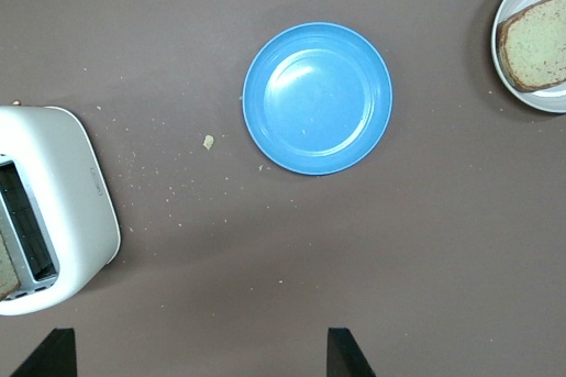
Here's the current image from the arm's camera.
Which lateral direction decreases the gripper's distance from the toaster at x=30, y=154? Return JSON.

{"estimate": "left"}

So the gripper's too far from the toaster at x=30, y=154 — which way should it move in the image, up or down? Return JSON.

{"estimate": "up"}

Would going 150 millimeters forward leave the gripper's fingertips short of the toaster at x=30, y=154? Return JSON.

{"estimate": true}

